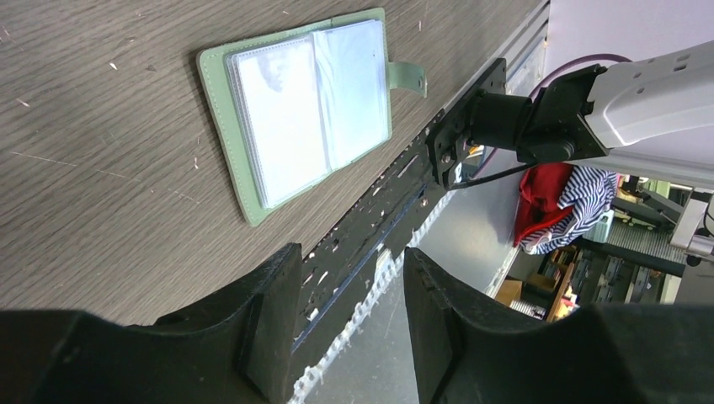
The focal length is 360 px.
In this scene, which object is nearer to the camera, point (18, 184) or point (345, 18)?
point (18, 184)

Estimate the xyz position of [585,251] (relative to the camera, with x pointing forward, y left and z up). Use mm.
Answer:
(5025, -3185, -650)

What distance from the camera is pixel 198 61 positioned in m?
0.172

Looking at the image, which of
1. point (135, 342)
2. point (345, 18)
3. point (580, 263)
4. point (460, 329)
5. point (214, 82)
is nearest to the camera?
point (135, 342)

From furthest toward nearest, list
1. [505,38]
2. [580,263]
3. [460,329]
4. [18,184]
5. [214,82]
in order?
[580,263] > [505,38] > [214,82] > [18,184] > [460,329]

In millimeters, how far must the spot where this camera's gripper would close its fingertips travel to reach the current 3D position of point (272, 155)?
96

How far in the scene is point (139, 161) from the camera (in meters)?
0.170

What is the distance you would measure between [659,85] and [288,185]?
31.3 cm

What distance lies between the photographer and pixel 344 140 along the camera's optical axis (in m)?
0.267

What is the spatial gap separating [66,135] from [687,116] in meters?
0.419

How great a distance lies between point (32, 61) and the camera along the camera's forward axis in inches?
5.21

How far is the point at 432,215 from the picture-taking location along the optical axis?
0.440 meters

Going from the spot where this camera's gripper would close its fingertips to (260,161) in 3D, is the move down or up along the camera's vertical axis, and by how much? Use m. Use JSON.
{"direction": "up", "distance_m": 0.043}

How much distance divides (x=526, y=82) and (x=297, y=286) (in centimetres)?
58.8

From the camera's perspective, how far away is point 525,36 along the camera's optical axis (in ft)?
1.788

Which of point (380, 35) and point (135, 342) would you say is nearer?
point (135, 342)

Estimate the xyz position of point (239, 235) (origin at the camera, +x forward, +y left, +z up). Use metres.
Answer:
(0.228, 0.073, -0.019)

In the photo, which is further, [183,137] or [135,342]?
[183,137]

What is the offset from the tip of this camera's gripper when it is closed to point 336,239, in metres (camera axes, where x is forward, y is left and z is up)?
(0.160, 0.015, -0.012)

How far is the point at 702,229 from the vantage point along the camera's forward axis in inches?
28.68

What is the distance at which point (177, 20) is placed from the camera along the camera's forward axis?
0.166 m

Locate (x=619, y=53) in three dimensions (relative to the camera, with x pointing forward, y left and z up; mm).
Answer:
(579, -422, 243)

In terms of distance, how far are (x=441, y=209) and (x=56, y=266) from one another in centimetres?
38.4

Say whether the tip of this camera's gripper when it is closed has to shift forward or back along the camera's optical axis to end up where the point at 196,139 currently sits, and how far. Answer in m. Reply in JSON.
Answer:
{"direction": "forward", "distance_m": 0.040}

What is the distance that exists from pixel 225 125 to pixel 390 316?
1.019 feet

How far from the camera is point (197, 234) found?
0.671 feet

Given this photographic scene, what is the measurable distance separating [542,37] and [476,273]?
426 mm
